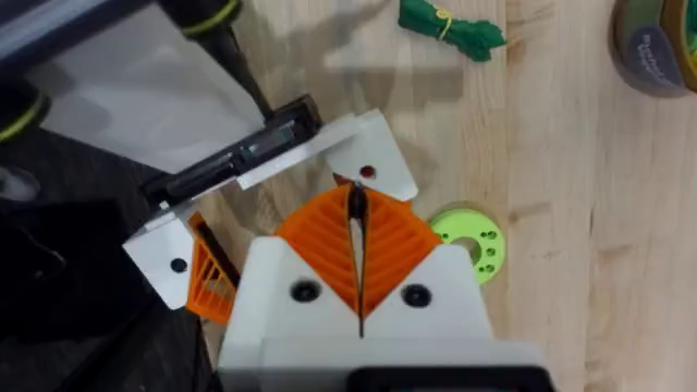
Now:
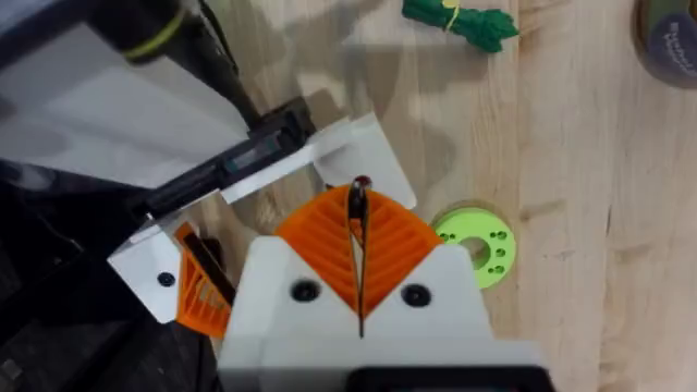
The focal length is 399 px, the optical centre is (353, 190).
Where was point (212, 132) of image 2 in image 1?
[234, 118]
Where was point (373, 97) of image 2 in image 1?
[370, 101]
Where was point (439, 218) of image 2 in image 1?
[433, 218]
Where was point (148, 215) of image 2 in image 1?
[162, 203]
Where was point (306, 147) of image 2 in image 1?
[317, 138]
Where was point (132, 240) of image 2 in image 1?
[147, 227]
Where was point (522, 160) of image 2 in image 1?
[510, 163]
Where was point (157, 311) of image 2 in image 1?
[168, 297]
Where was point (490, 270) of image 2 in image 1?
[481, 269]
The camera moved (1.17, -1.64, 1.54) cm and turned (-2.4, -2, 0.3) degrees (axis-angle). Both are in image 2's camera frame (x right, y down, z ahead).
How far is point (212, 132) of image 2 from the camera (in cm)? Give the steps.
Same point in image 1: (234, 118)
Lens distortion: small
Without the rotation = (234, 118) rotated by (2.4, 2, -0.3) degrees = (248, 102)
Parallax in x = 248 - 212 = 36 px
Pixels from centre = 248 - 353 = -105 px
Depth = (focal length * move right - pixels from centre * move ahead) / parallax = (399 * 1.17 - (-105) * 1.54) / 36 = (466.83 - (-161.7)) / 36 = 628.53 / 36 = 17.5 cm
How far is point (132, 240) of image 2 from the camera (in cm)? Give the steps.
Same point in image 1: (147, 227)
Lens distortion: small
Without the rotation = (147, 227) rotated by (2.4, 2, -0.3) degrees = (165, 211)
Parallax in x = 165 - 132 = 33 px
Pixels from centre = 165 - 353 = -188 px
Depth = (focal length * move right - pixels from centre * move ahead) / parallax = (399 * 1.17 - (-188) * 1.54) / 33 = (466.83 - (-289.52)) / 33 = 756.35 / 33 = 22.9 cm
